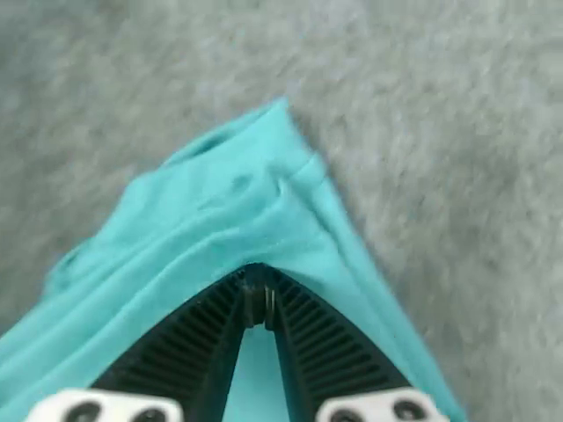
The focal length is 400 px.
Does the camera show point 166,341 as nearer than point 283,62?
Yes

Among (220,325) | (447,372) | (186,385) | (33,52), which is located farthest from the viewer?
(447,372)

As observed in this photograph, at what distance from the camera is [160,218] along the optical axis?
127mm

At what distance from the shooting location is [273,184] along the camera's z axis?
5.01 inches

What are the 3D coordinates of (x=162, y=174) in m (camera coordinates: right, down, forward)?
(-0.041, -0.012, 0.128)

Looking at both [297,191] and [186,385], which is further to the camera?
[297,191]

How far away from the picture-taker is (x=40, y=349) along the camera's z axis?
0.123 meters

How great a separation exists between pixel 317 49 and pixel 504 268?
0.109 metres

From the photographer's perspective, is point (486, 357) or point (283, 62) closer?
point (283, 62)

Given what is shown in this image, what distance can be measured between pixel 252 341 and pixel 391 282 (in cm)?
5.6

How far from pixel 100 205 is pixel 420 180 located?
11.2 centimetres

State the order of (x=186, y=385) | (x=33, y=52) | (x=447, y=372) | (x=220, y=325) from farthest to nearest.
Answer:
(x=447, y=372) > (x=33, y=52) > (x=220, y=325) > (x=186, y=385)

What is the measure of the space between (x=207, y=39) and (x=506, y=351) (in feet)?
0.532

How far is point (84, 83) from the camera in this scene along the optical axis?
126 mm

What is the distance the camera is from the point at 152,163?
131 millimetres

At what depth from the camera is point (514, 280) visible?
0.157 metres

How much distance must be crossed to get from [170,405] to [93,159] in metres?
0.087

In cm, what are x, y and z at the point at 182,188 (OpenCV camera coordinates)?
(-3.4, -0.7, 12.7)

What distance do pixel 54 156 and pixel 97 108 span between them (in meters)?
0.020

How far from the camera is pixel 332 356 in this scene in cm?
9.1

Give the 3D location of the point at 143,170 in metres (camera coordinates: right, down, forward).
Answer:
(-0.048, -0.014, 0.131)

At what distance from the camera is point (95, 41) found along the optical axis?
12.5 centimetres

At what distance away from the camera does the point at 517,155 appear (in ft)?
0.498
